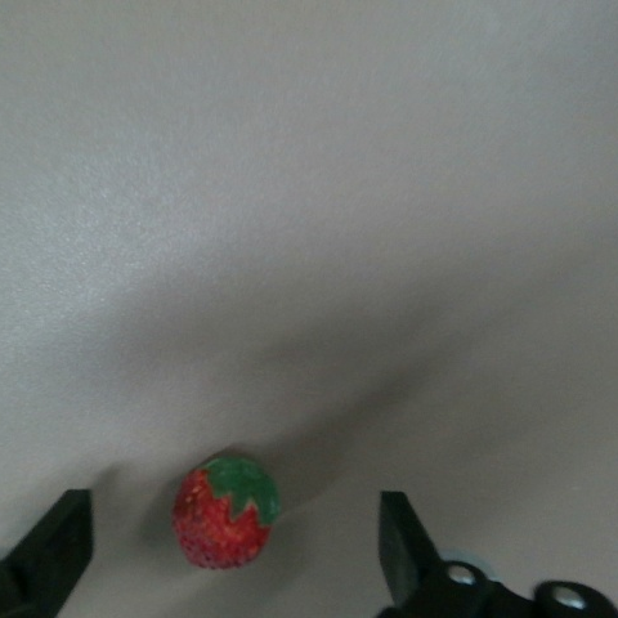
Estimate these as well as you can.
Give the distance from the end effector fingertips to the red strawberry. I need it in meters.

approx. 0.013 m

